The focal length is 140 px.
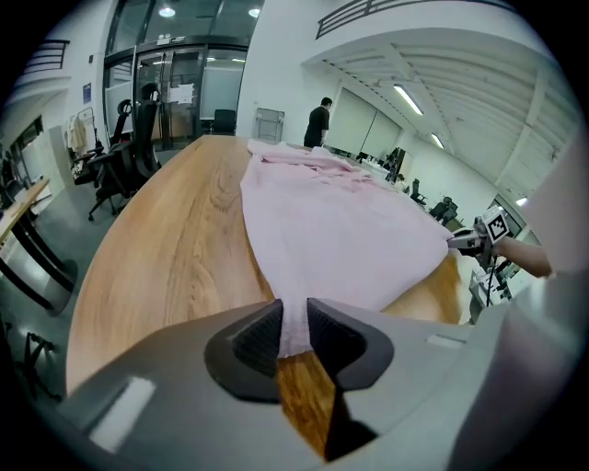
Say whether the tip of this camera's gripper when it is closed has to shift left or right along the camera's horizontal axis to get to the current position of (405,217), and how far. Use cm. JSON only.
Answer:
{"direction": "right", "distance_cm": 28.5}

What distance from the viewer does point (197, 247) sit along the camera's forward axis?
0.132m

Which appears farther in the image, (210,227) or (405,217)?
(405,217)

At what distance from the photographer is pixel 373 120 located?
11.504 feet

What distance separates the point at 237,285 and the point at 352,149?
541.9 cm

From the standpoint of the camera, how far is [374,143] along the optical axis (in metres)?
4.169

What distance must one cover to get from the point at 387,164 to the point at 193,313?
6.499 meters

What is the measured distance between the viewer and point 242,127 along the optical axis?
2638 mm

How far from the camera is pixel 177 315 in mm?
82

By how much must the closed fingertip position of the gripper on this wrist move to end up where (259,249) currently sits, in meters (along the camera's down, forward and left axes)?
(-0.036, 0.030, 0.043)

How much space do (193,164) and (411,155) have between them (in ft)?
25.473

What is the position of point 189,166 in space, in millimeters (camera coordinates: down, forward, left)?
(-162, 270, 250)

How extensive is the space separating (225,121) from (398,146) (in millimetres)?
6138

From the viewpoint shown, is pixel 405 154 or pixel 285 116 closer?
pixel 285 116

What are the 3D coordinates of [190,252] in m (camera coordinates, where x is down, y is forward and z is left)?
(0.020, 0.126, 0.107)

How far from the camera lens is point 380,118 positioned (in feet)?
11.492

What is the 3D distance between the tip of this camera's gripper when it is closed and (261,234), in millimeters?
78

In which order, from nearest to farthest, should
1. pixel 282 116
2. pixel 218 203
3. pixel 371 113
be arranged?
pixel 218 203 < pixel 282 116 < pixel 371 113

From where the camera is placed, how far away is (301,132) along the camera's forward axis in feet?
10.353

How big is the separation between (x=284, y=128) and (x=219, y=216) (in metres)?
3.801

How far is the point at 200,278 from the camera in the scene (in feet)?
0.363

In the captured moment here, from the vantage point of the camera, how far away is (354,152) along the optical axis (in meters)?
4.248

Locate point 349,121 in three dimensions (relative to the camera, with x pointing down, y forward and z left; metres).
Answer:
(-3.403, 3.394, -1.713)

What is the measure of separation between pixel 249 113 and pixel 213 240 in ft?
12.079

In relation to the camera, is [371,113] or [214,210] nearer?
[214,210]

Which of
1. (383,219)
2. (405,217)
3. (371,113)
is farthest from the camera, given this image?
(371,113)
